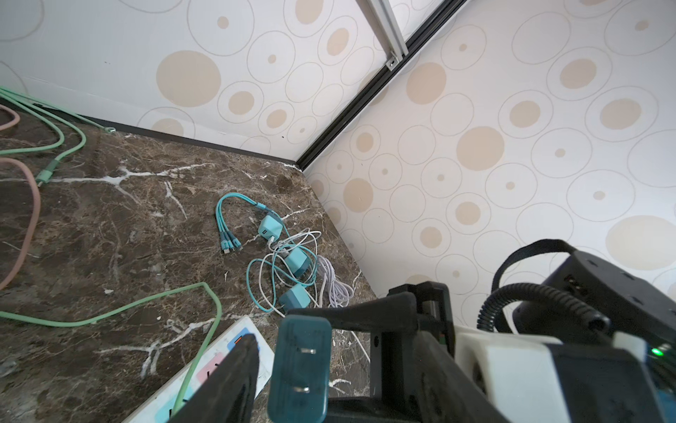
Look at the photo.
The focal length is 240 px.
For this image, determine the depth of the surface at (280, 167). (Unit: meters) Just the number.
0.686
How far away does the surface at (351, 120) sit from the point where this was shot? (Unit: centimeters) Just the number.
76.4
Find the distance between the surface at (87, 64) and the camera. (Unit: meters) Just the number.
0.328
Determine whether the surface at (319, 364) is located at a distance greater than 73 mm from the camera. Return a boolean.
True
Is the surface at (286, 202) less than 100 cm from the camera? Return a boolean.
True
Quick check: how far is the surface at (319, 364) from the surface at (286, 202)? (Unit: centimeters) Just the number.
51.5
